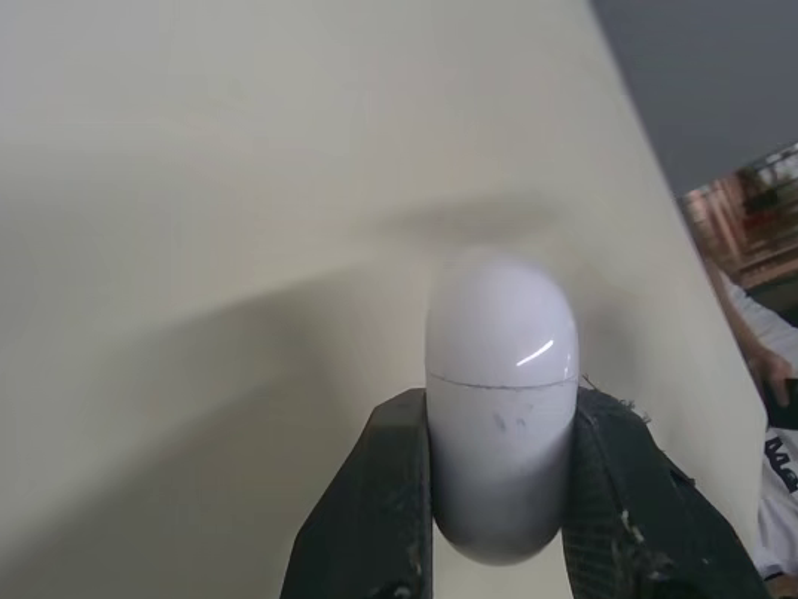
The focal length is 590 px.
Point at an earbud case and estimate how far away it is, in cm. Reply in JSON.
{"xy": [501, 366], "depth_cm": 7.4}
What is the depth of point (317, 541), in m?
0.064
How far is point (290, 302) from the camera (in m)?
0.131
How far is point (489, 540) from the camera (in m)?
0.079
